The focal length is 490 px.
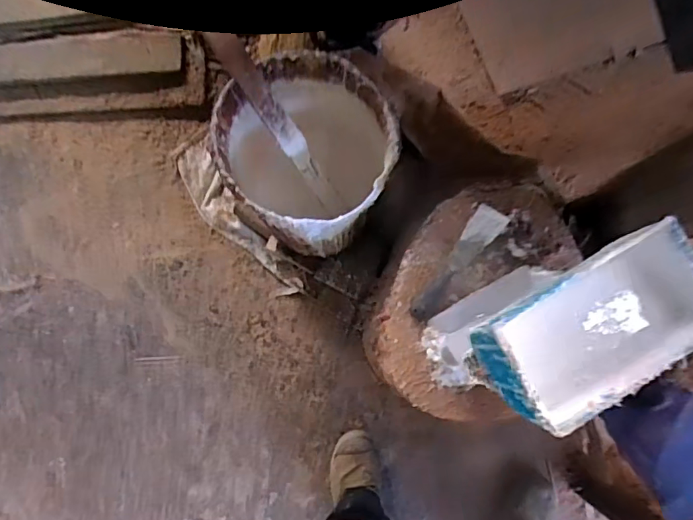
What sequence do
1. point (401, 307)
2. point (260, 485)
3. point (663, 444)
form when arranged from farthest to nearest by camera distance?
point (260, 485) → point (401, 307) → point (663, 444)

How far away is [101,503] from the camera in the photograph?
3.579ft

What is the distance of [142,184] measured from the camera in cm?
124.1

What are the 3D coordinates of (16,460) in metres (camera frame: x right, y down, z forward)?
(-0.739, 0.450, 1.113)

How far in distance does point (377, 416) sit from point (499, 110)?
0.81m

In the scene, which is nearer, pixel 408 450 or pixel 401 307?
pixel 401 307

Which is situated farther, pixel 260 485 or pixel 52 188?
pixel 52 188

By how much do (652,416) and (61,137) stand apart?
4.545ft

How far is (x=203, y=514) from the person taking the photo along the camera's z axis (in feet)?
3.55

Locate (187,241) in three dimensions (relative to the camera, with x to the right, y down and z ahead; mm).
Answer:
(-382, -45, 1188)

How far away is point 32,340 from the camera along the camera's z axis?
1160mm

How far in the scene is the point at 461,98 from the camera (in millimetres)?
1267

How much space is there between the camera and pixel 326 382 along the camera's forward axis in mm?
1116

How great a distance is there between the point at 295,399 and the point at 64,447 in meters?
0.54

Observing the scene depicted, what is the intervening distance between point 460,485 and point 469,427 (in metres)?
0.13

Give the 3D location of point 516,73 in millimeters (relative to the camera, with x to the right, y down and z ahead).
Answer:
(441, -484, 1276)

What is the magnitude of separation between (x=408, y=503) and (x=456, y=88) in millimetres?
1007

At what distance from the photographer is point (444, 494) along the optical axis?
110.0 centimetres

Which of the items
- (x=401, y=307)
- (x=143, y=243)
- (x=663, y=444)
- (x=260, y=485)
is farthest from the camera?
(x=143, y=243)

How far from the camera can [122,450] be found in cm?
110.9

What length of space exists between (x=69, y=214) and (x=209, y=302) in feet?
1.40

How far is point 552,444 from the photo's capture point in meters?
1.09

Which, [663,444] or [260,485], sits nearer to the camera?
[663,444]
